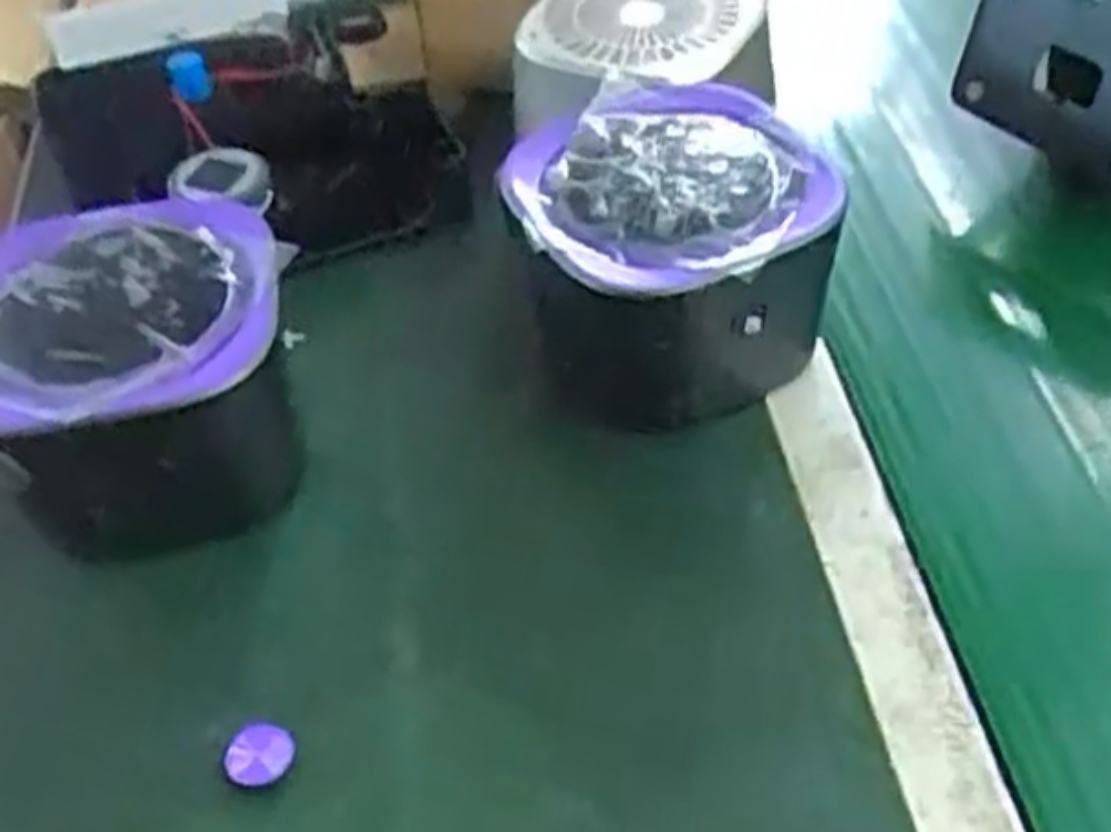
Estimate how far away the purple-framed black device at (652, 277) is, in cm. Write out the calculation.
Endpoints: (499, 198), (848, 198)
Real size ≈ 16.6 cm
Size in pixels = 848 - 499 = 349 px
Focal length ≈ 1350 px
Distance from the camera = focal length * real size / size in pixels = 1350 * 16.6 / 349 = 64.2 cm
